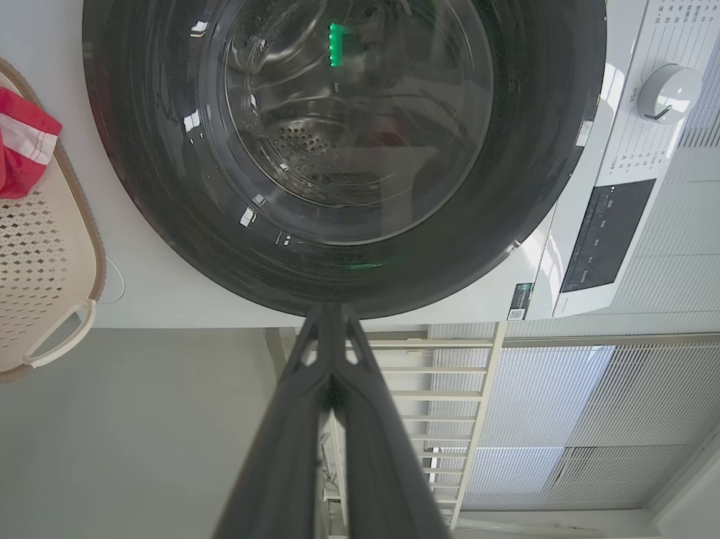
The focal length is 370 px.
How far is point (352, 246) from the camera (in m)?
0.466
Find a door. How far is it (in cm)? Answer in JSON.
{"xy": [146, 178], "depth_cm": 39.9}
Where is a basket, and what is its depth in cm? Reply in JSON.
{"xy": [62, 240], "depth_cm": 47.7}
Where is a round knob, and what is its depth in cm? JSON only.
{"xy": [664, 93], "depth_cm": 36.4}
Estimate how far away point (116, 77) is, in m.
0.348
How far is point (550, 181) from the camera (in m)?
0.376
